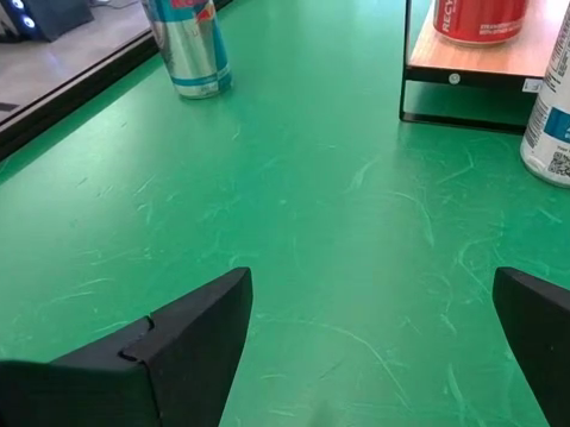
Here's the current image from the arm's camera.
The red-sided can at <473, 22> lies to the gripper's right.
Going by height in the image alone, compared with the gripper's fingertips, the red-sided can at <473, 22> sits higher.
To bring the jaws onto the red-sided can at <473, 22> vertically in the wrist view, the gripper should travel 0.094 m up.
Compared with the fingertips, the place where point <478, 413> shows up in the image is lower.
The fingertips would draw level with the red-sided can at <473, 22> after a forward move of 0.212 m.
